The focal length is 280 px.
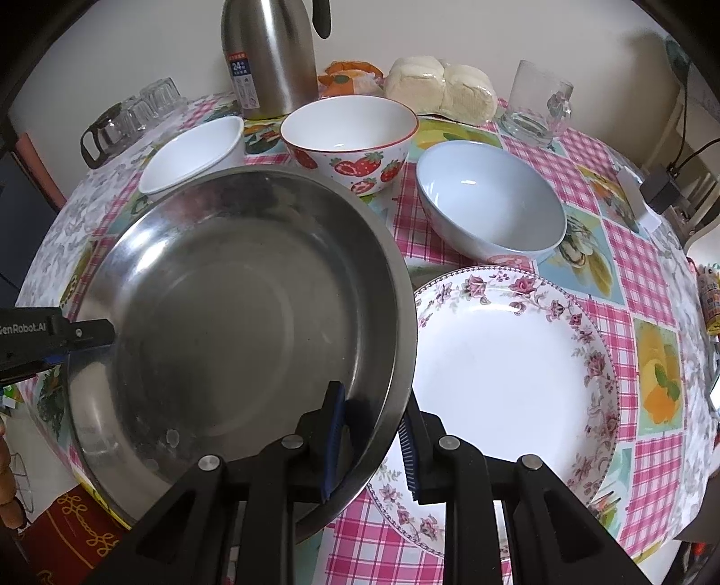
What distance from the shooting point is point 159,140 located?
1.051 ft

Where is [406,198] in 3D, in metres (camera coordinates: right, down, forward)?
(0.036, -0.103, 0.223)

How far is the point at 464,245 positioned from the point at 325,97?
29.9 centimetres

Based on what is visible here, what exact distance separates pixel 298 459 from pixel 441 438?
1.71 inches

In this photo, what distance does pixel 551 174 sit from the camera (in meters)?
0.245

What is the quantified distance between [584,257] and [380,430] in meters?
0.252

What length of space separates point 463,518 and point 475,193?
22.1cm

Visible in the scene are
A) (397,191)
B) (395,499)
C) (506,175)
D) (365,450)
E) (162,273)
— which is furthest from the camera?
(397,191)

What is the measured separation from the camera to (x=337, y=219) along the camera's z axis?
151mm

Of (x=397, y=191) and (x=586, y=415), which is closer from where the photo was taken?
(x=586, y=415)

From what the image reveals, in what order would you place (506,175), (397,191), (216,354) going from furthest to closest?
(397,191), (506,175), (216,354)

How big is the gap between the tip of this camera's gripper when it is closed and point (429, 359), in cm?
5.0

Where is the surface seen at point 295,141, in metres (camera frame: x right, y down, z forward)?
(-0.060, -0.151, 0.198)

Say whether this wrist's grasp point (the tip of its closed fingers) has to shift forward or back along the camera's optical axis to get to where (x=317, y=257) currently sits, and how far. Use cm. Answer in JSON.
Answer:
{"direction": "forward", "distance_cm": 3.2}

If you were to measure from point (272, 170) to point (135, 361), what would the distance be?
0.159 m

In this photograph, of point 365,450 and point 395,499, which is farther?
point 395,499

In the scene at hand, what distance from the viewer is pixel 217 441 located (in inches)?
4.82

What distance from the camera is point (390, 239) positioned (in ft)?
0.429

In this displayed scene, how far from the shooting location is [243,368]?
0.458ft

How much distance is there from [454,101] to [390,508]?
40.4cm

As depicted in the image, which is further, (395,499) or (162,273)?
(162,273)

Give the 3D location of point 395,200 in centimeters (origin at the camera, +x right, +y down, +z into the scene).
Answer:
(2.6, -10.0, 22.2)

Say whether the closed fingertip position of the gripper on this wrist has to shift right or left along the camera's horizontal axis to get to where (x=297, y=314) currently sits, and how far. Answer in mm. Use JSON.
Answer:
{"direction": "left", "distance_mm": 38}

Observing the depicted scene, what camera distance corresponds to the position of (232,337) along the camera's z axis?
0.482 ft

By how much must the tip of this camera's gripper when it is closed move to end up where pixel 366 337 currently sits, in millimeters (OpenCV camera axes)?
(0, -27, 8)

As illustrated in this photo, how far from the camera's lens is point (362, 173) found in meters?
0.185

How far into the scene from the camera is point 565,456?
13.2 centimetres
